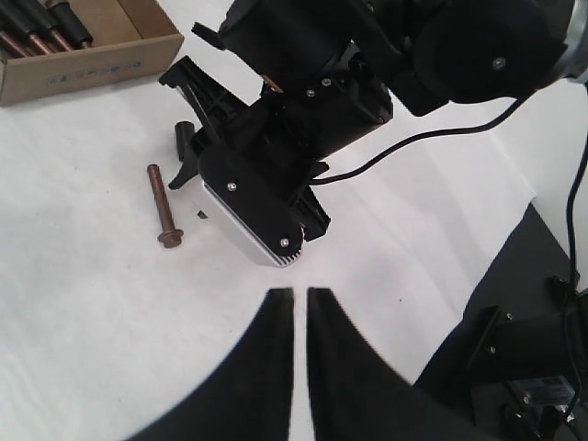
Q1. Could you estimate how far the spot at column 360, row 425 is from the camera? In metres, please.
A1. Approx. 0.061 m.

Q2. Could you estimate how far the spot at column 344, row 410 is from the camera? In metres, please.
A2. Approx. 0.065 m.

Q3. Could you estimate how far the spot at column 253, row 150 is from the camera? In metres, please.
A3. Approx. 0.261 m.

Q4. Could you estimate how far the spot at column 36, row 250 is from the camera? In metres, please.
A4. Approx. 0.312 m.

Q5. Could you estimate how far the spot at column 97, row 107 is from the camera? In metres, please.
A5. Approx. 0.381 m.

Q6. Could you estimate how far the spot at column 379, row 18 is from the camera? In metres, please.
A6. Approx. 0.220 m.

